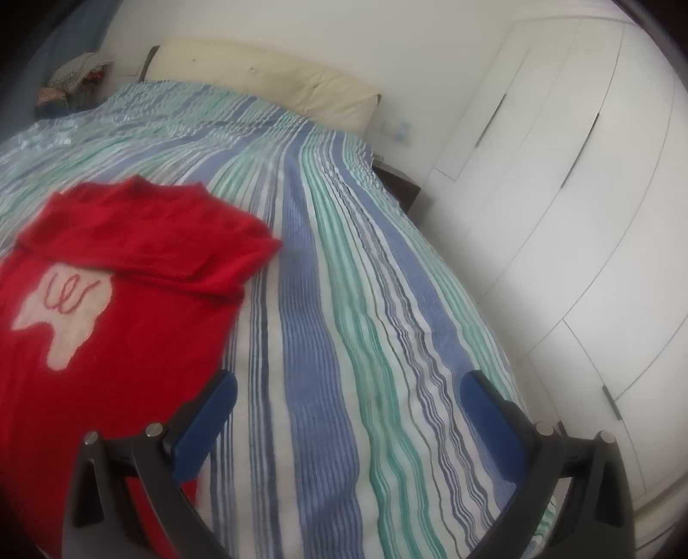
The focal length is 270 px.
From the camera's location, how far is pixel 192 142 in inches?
25.11

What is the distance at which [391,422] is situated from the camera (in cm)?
22.3

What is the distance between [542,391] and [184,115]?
6.411 ft

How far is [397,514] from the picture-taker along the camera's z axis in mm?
152

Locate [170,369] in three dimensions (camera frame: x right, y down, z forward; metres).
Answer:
(-0.137, 0.059, 0.167)

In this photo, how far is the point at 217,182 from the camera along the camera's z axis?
41.7 cm

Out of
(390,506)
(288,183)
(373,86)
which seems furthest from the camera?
(373,86)

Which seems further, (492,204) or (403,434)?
(492,204)

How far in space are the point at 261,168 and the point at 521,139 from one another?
1324mm

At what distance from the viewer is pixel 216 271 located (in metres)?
0.261

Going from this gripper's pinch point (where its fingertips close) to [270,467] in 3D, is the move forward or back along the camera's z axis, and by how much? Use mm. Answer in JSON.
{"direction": "forward", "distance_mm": 24}

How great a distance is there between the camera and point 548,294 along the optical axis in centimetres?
81.3

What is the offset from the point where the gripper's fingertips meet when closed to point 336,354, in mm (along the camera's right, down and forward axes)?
(-12, 24, 132)

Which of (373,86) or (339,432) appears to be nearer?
(339,432)

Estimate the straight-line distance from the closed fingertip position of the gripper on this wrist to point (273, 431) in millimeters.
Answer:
100

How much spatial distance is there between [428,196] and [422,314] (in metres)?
1.667

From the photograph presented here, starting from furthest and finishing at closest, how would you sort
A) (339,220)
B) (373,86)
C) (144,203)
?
1. (373,86)
2. (339,220)
3. (144,203)

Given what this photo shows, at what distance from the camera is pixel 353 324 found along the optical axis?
1.007 feet

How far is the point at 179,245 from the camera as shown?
10.43 inches

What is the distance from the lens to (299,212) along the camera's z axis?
0.454 metres

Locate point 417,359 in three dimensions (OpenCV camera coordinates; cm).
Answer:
(8.5, 7.8, 30.0)

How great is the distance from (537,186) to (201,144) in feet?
4.491

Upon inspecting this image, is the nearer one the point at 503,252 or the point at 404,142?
the point at 503,252

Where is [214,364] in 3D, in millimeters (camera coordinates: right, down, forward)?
(-107, 57, 191)

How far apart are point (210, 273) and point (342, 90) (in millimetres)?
1556

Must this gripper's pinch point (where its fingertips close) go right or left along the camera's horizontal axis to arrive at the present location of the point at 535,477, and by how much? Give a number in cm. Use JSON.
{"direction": "right", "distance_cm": 4.7}

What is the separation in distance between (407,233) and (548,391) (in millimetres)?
792
